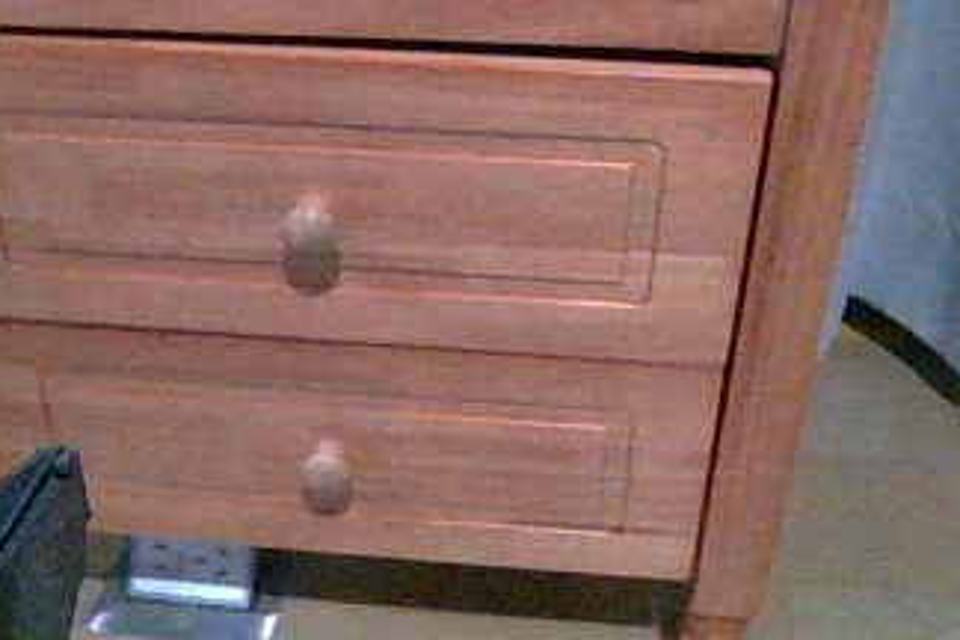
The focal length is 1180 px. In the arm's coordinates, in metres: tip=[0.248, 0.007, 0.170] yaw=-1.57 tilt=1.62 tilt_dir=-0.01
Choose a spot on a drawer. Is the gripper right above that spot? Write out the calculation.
Drawer: at (312, 200)
Spot straight below the gripper: below the picture
Gap right in the picture ≈ -0.077 m
Gap up in the picture ≈ 0.378 m
Picture right, in the arm's axes = (cos(yaw), sin(yaw)) = (cos(-1.57), sin(-1.57)) = (0.001, -1.000)
Picture up, in the arm's axes = (-sin(yaw), cos(yaw)) = (1.000, 0.001)
Move = gap right · picture right + gap up · picture up = -0.077 · (0.001, -1.000) + 0.378 · (1.000, 0.001) = (0.378, 0.077) m
Goal = tip + move = (0.248, 0.007) + (0.378, 0.077) = (0.626, 0.084) m
Distance to move = √(0.378² + 0.077²) = 0.386 m
Lined up (within 0.02 m)? 0.386 ≥ 0.02, so no
